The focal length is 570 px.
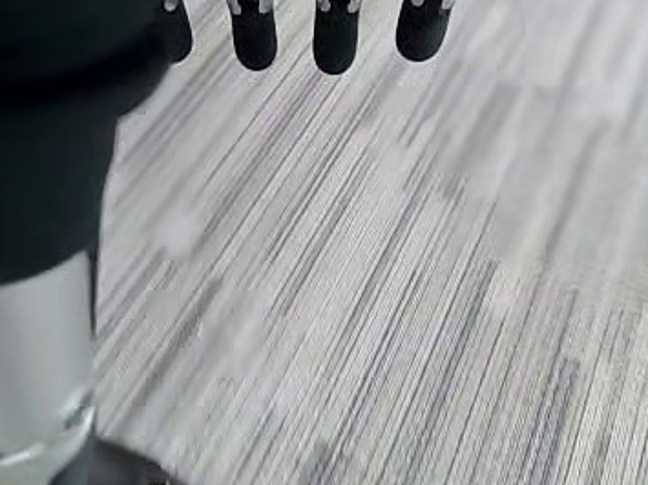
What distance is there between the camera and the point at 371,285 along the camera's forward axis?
0.675 metres

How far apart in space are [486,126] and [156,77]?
774mm

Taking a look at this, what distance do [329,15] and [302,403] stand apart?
0.510 metres

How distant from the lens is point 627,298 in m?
0.758

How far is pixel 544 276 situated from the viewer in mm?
737

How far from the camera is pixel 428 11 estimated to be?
0.161m

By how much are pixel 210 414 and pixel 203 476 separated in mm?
56

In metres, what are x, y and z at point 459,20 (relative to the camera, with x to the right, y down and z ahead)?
(0.197, -0.325, 0.838)

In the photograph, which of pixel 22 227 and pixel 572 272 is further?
pixel 572 272

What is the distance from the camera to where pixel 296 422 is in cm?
60.7

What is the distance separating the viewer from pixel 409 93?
0.774m

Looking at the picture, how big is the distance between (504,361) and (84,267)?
0.638 meters

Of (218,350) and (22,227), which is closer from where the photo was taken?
(22,227)

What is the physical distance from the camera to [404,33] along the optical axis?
6.70 inches

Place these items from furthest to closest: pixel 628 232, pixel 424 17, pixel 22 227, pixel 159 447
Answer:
pixel 628 232, pixel 159 447, pixel 424 17, pixel 22 227

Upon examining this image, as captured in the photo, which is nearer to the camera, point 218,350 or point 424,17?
point 424,17

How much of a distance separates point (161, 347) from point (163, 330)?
0.017 metres

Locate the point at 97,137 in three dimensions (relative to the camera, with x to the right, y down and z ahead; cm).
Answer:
(-3.5, -1.6, 8.7)

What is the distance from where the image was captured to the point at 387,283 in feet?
2.234

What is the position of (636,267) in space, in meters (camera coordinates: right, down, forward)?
(0.401, 0.030, 0.777)

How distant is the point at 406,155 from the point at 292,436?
365 millimetres

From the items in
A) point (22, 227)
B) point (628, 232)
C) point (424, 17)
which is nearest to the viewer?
point (22, 227)

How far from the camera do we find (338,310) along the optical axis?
2.151 ft
